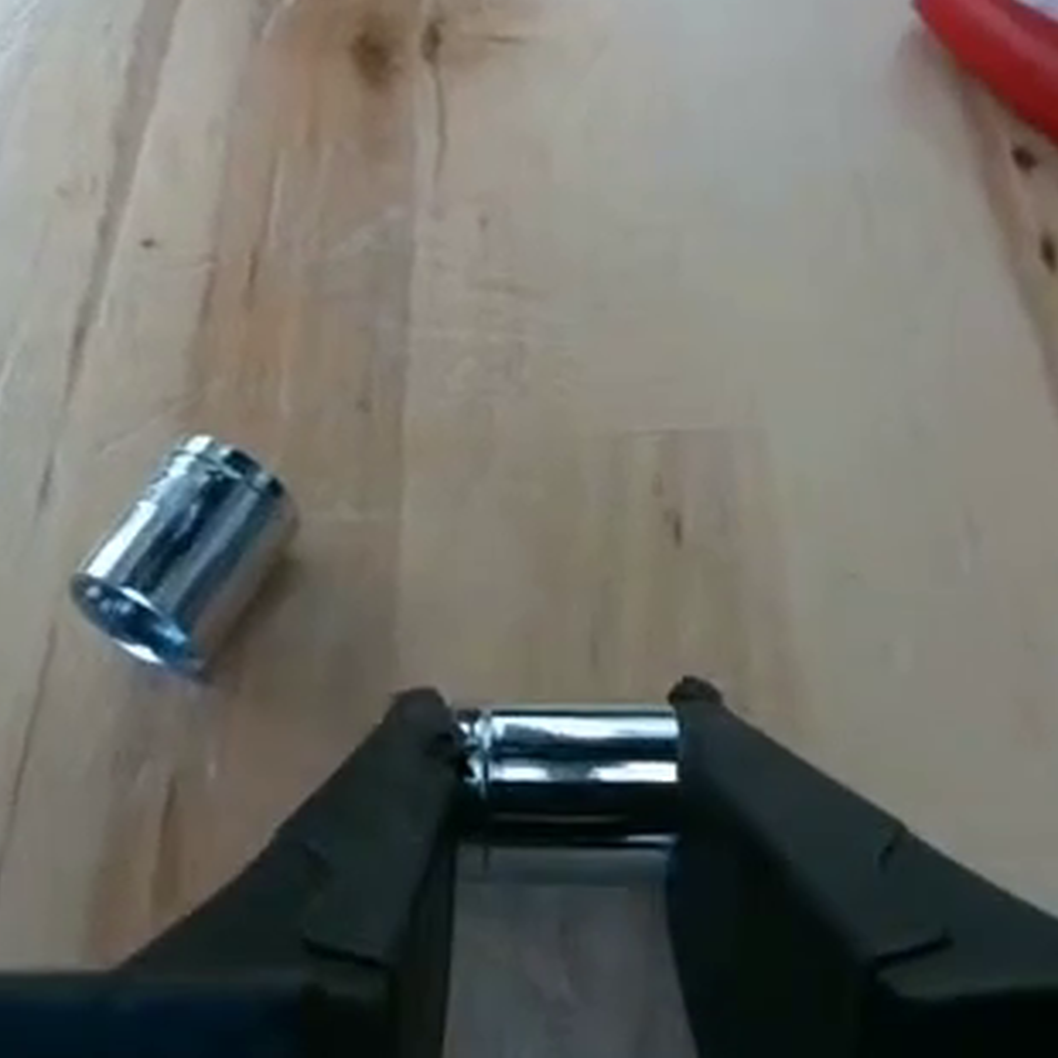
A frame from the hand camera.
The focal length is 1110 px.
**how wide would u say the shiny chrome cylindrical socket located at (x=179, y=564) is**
approx. 0.015 meters

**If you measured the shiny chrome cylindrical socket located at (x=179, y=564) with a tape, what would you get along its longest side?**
approx. 0.024 meters

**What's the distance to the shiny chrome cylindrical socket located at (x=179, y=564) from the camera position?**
approx. 0.113 meters

